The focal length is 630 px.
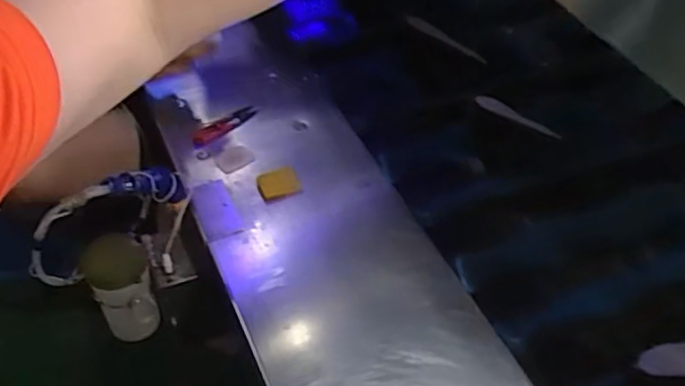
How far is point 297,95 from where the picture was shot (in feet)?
3.006

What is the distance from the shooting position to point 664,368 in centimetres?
64.4

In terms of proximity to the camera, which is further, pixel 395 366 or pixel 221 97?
pixel 221 97

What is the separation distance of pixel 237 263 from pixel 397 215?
21.8cm

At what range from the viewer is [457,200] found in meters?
0.853

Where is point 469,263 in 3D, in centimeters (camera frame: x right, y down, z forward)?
(15.1, 8.6, 78.0)

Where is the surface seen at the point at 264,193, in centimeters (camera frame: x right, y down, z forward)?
(-9.8, 0.0, 76.5)

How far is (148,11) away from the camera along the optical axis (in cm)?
29.0

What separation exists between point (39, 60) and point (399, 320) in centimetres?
49.9

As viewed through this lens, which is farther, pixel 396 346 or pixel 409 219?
pixel 409 219

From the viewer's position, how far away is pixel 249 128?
33.40 inches

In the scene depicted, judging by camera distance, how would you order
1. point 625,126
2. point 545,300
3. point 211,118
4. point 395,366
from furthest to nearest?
point 625,126, point 211,118, point 545,300, point 395,366

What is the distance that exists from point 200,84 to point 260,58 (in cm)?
10.2

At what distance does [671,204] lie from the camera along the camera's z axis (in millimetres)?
877

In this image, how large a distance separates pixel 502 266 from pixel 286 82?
39.5 centimetres

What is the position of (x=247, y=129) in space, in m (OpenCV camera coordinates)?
(-0.131, -0.085, 0.847)

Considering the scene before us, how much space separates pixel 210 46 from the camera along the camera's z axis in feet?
2.595

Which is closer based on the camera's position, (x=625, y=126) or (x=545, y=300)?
(x=545, y=300)

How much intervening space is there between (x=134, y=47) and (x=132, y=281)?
478 millimetres

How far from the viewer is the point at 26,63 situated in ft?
0.772

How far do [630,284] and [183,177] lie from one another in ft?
1.834

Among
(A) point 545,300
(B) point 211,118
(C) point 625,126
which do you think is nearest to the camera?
(A) point 545,300

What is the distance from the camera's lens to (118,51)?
296mm
